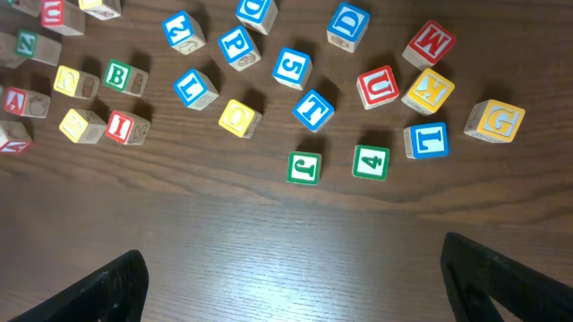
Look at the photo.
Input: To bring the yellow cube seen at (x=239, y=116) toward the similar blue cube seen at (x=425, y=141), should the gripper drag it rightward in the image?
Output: Yes
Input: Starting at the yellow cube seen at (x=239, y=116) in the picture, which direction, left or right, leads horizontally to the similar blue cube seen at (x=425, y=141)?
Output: Right
